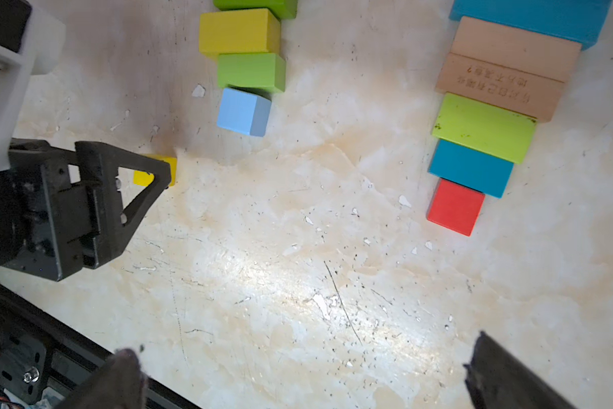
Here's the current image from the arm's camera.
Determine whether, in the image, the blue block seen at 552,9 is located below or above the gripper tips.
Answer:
above
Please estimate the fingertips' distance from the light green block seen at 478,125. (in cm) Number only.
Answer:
19.9
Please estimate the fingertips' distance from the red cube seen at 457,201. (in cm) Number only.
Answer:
18.1
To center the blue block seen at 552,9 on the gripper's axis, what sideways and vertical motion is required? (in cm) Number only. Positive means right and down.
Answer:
15.8, -7.7
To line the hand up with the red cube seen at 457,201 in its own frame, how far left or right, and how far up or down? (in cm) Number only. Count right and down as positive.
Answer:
10.4, 3.6
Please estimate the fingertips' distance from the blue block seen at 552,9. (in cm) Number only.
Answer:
25.1
